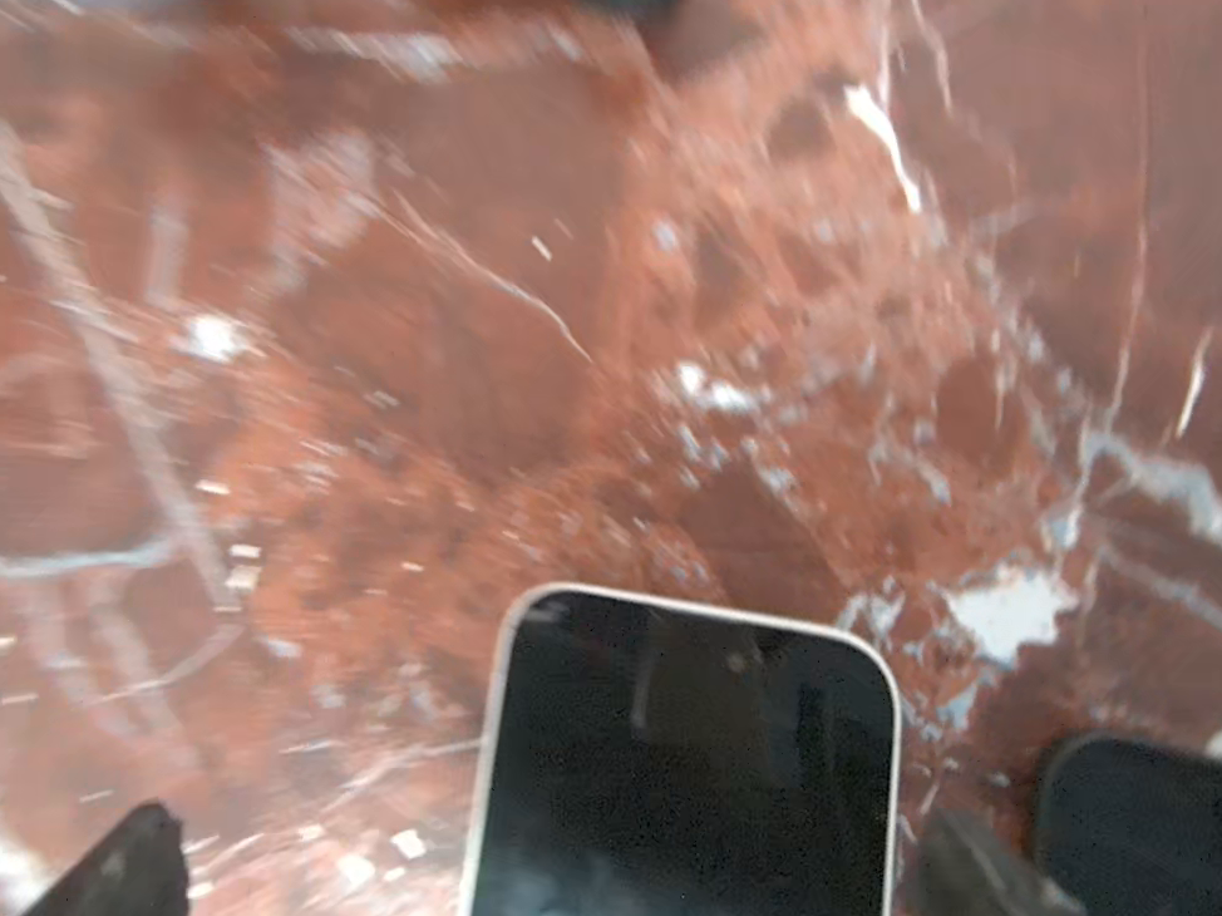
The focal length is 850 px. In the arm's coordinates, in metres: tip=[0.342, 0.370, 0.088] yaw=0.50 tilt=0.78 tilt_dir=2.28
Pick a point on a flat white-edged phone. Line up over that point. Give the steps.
Flat white-edged phone: pixel (668, 881)
Spot straight below the gripper: (600, 766)
Gap right in the image ≈ 0.011 m
Gap up in the image ≈ -0.017 m
Image right, in the arm's axes = (cos(yaw), sin(yaw)) = (cos(0.50), sin(0.50)) = (0.878, 0.479)
Image up, in the arm's axes = (-sin(yaw), cos(yaw)) = (-0.479, 0.878)
Move = gap right · image right + gap up · image up = 0.011 · (0.878, 0.479) + (-0.017) · (-0.479, 0.878) = (0.018, -0.010) m
New position = tip + move = (0.342, 0.370) + (0.018, -0.010) = (0.360, 0.360) m
Distance to move = √(0.018² + (-0.010)²) = 0.021 m
Lined up already (within 0.02 m)? 0.021 ≥ 0.02, so no
